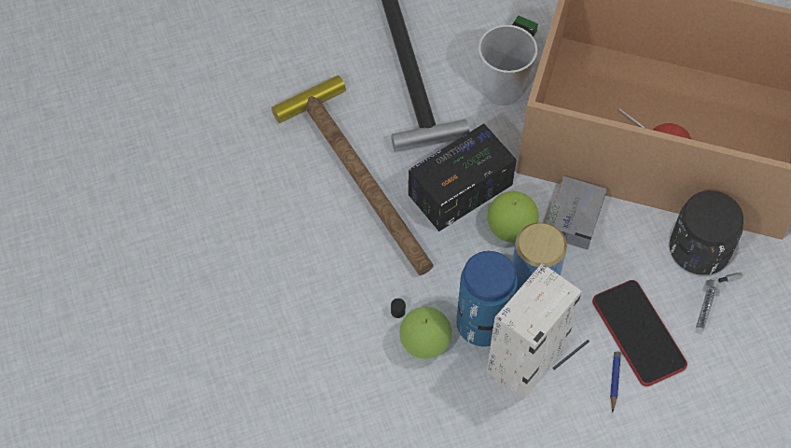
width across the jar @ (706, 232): 0.08 meters.
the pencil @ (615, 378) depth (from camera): 1.76 meters.
